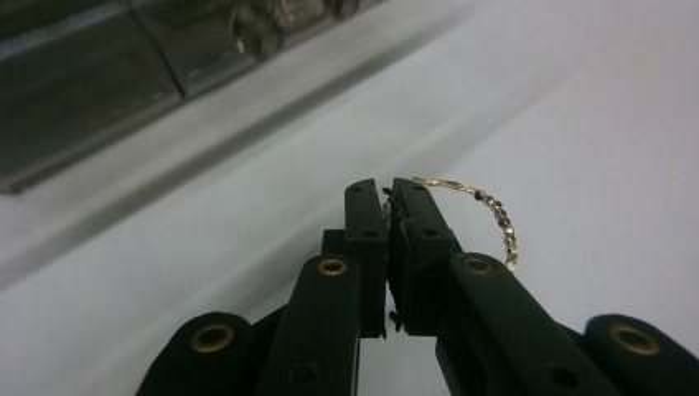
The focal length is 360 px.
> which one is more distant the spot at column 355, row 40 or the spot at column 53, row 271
spot at column 355, row 40
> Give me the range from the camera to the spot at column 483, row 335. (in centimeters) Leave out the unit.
5.8
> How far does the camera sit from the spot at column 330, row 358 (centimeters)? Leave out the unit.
5.2
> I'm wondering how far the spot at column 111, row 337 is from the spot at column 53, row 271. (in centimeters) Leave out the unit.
4.1
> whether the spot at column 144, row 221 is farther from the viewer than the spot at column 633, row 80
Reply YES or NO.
NO
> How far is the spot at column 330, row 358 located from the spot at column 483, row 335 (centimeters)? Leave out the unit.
2.6
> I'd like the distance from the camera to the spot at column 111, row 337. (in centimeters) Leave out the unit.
13.7
